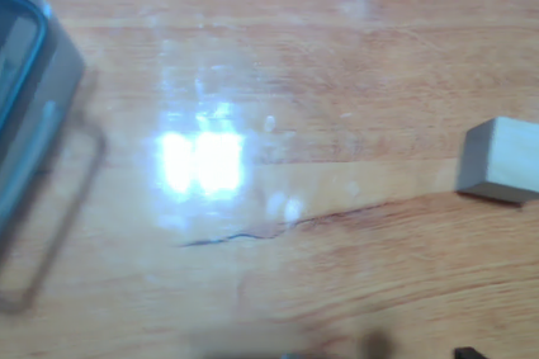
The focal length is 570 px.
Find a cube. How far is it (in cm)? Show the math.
Position in the image: (513, 147)
Endpoints: (503, 199), (519, 121)
Apparent size = √((519 - 503)² + (199 - 121)²) = 80 px
Real size ≈ 5.9 cm
Distance = focal length · real size / apparent size = 570 · 5.9 / 80 = 42.0 cm
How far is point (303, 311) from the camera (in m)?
0.429
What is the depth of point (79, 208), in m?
0.410
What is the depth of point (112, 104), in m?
0.415
